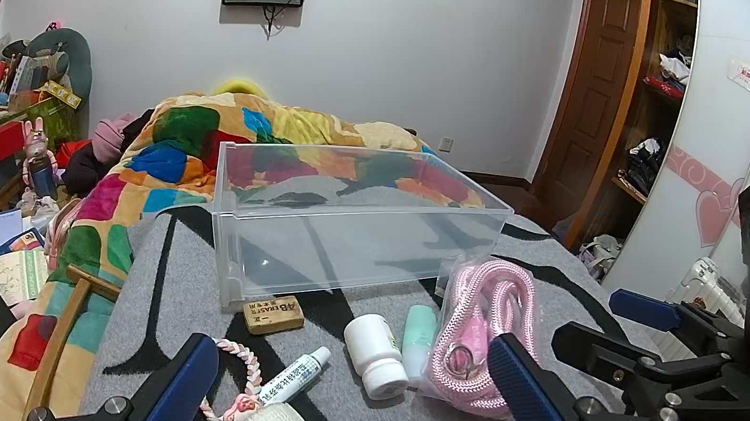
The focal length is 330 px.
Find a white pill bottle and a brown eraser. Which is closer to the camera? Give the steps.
White pill bottle: pixel (374, 354), depth ≈ 17.9 cm
Brown eraser: pixel (272, 313), depth ≈ 21.2 cm
Compare the depths: 17.9 < 21.2
Answer: white pill bottle
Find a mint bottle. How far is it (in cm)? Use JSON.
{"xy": [417, 339], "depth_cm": 20.8}
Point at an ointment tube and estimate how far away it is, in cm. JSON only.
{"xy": [296, 375], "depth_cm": 17.0}
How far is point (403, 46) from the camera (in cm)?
156.8
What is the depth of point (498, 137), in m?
2.092
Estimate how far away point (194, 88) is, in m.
1.417
